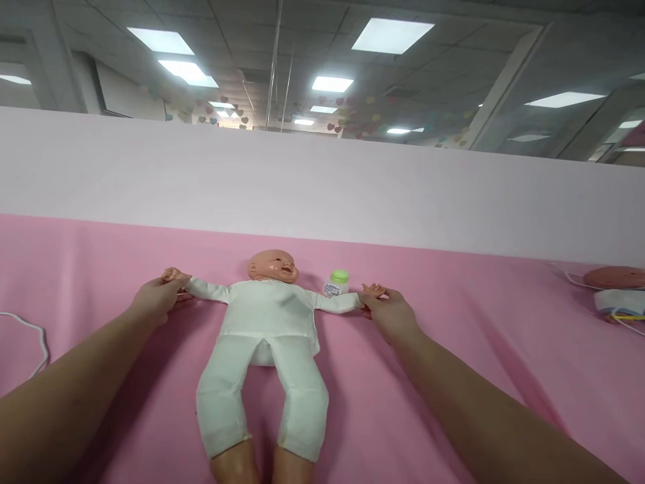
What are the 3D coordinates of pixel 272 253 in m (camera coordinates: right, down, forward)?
(-0.120, 0.035, 0.502)

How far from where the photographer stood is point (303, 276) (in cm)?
61.6

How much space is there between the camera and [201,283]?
16.31 inches

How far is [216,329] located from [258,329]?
10.6 cm

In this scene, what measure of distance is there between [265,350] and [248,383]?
2.57 inches

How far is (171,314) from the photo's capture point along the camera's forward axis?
37.9 centimetres

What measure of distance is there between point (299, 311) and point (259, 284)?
0.11 metres

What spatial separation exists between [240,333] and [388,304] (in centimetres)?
27.8

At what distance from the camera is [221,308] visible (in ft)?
1.40

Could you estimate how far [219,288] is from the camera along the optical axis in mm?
434

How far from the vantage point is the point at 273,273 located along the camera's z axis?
457mm

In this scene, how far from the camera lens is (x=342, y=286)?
0.53 metres

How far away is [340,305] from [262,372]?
0.22m

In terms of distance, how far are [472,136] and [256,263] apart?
8.723ft

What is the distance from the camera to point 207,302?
430 mm

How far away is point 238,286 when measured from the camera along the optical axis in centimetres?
43.3

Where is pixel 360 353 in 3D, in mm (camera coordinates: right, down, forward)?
(61, 257, 402)

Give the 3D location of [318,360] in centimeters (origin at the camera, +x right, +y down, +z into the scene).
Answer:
(-0.9, 26.3, 36.9)
